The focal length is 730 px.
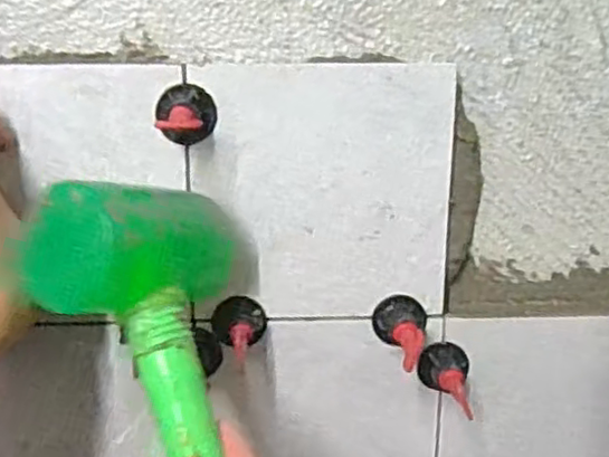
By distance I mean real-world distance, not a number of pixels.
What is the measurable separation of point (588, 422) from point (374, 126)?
0.24m

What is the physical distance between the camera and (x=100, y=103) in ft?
1.29

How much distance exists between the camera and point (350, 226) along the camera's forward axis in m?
0.42

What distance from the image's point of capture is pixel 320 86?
399mm

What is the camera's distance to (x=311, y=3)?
0.41 m

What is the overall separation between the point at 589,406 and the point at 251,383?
0.21 metres

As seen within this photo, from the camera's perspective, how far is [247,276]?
42.6 centimetres

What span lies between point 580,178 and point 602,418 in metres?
0.15

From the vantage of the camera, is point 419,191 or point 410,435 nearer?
point 419,191

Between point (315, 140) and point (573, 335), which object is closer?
point (315, 140)

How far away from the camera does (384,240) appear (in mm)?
429

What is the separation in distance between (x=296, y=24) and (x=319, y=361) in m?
0.20

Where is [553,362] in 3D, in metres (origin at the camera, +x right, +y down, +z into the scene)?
(0.153, 0.083, 0.456)

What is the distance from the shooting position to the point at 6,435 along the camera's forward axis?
0.44 meters

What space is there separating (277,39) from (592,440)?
0.32m

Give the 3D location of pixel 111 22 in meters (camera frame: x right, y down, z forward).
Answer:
(-0.107, -0.114, 0.401)

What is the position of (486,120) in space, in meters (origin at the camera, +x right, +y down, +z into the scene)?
(0.107, -0.064, 0.433)

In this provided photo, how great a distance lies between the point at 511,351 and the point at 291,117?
198 mm

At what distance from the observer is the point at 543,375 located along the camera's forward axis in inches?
18.08

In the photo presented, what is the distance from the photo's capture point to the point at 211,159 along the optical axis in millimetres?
406
